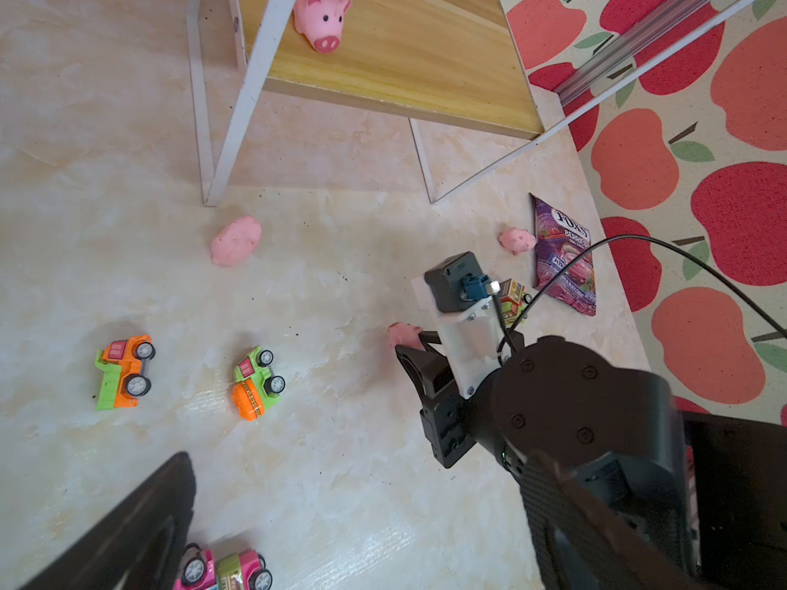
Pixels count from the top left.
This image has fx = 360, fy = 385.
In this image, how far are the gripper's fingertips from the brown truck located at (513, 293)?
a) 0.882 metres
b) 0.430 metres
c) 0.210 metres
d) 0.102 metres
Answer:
b)
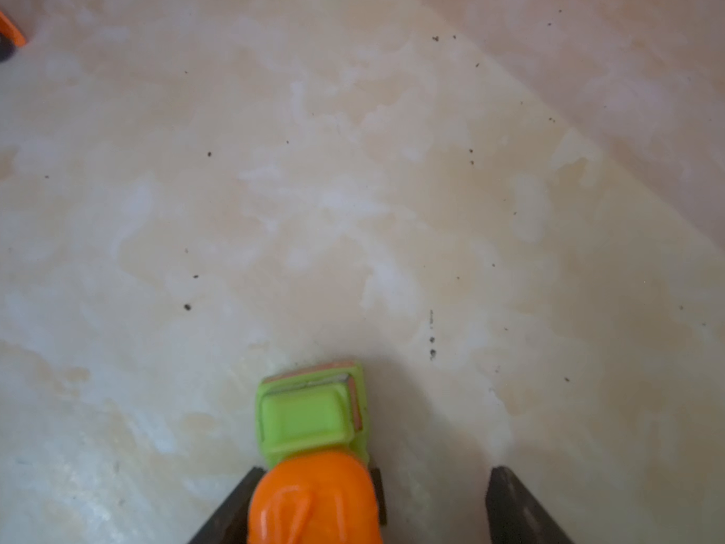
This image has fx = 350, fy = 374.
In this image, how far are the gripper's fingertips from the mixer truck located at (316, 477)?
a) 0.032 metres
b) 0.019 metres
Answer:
a)
